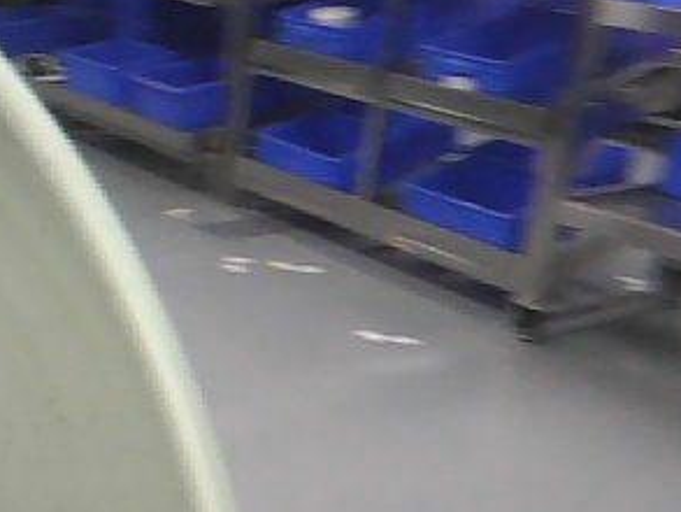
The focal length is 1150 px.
What's the range from the camera to point (421, 489)? (in feet)
7.1 feet.
What's the range from the camera to point (96, 431)? (in feet)
0.4 feet.
What's the range from the camera to point (300, 448)? (in feet)
7.5 feet.
What's the range from the camera to point (80, 317)? (in feet)
0.4 feet.
